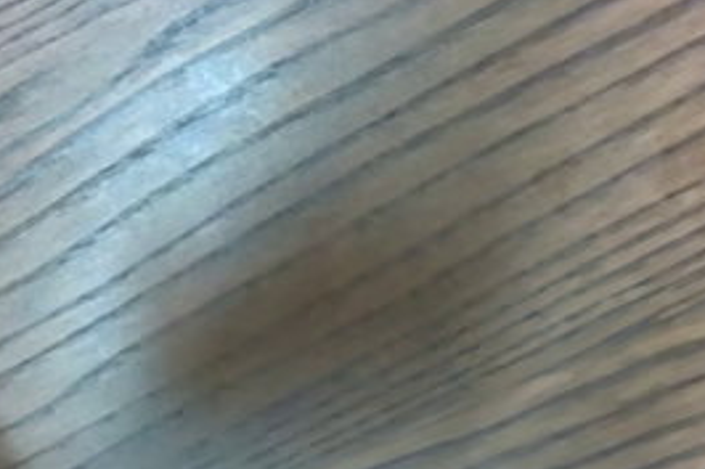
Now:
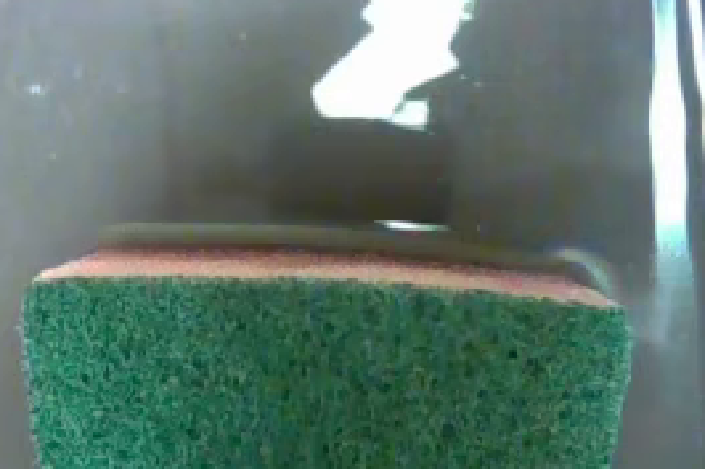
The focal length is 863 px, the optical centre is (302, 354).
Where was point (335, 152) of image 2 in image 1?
out of view
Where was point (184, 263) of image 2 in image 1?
out of view
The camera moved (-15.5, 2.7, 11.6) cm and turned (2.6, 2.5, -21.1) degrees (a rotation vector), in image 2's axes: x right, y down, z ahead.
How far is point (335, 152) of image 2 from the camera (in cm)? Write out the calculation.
Match in image 1: out of view, so can't triangulate
Depth ≈ 9.9 cm
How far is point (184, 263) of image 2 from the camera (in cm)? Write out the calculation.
Match in image 1: out of view, so can't triangulate
Depth ≈ 8.1 cm
